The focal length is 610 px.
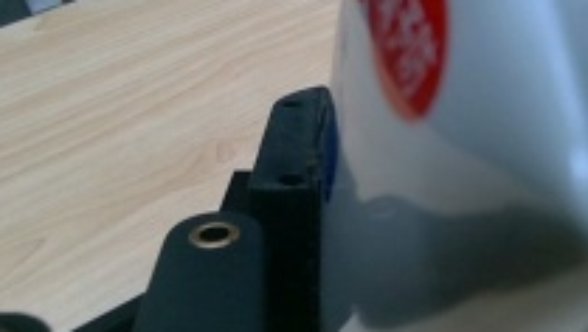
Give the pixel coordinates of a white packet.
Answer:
(530, 49)

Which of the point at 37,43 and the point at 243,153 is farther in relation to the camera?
the point at 37,43

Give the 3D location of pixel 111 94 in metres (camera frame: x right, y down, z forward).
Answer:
(-0.113, -0.045, 0.387)

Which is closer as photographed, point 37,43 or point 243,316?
point 243,316

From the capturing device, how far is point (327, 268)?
0.274ft

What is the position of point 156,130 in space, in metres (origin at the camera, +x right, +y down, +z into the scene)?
(-0.081, -0.022, 0.371)

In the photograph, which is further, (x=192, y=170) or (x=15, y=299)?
(x=192, y=170)

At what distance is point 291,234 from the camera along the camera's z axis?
0.269 feet

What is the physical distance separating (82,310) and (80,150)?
0.098 metres

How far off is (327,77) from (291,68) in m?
0.025

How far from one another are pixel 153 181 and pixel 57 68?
114 mm

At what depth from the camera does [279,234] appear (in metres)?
0.082

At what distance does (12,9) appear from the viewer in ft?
4.569

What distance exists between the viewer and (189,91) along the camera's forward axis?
0.390m

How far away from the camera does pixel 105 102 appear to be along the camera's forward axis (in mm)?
384

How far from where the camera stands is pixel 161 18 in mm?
430

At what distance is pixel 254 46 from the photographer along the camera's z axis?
0.414 metres

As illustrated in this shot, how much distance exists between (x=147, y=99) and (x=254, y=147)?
0.077m
